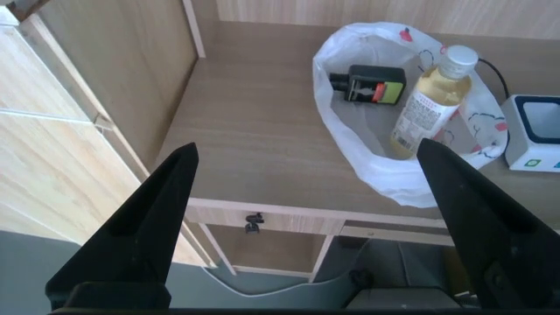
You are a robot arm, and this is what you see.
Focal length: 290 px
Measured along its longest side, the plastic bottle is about 173 mm.
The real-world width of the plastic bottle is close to 60 mm.
